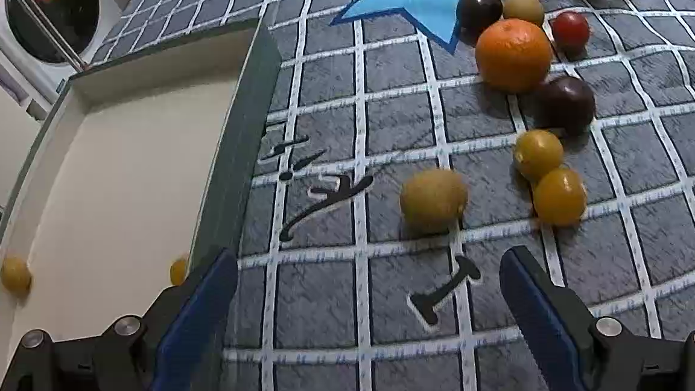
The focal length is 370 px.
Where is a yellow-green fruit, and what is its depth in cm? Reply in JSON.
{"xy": [434, 201], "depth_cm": 13.8}
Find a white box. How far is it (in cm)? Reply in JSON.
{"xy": [123, 158], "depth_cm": 21.8}
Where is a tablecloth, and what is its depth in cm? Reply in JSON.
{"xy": [364, 387], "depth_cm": 12.0}
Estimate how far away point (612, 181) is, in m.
0.14
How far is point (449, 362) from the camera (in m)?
0.12
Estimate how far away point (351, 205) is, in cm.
16.4
